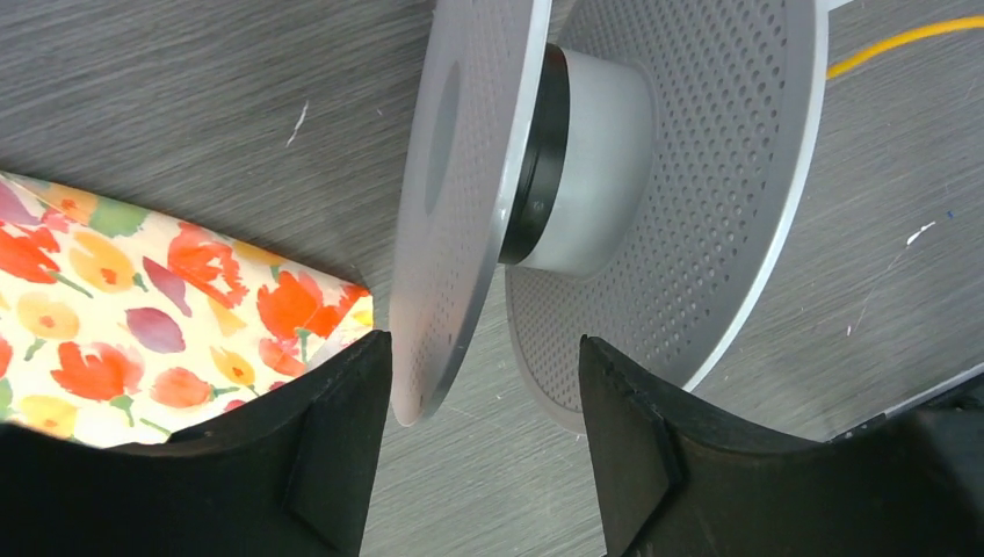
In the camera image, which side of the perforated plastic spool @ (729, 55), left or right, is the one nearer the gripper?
left
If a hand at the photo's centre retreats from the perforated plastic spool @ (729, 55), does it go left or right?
left
